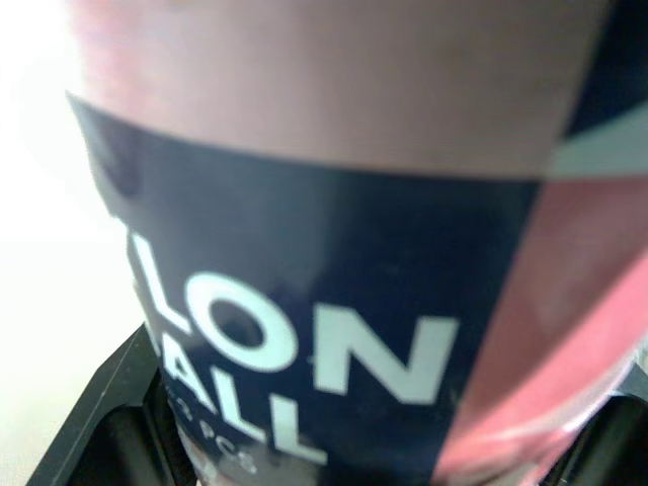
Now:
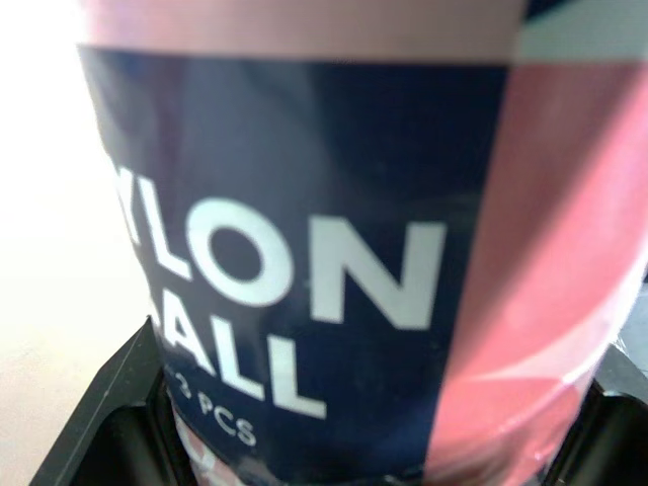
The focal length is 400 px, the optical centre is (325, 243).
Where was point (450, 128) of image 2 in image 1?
moved
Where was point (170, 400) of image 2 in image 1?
on the gripper
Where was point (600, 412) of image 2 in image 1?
on the gripper
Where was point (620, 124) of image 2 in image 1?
out of view
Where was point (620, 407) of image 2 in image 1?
on the gripper
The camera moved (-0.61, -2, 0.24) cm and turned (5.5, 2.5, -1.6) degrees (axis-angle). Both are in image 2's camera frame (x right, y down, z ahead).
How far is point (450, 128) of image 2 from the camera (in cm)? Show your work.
Same point in image 1: it moved, so can't triangulate
Depth by eye ≈ 3.6 cm
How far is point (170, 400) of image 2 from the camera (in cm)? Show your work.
Same point in image 1: it moves with the camera, so can't triangulate
Depth by eye ≈ 6.3 cm
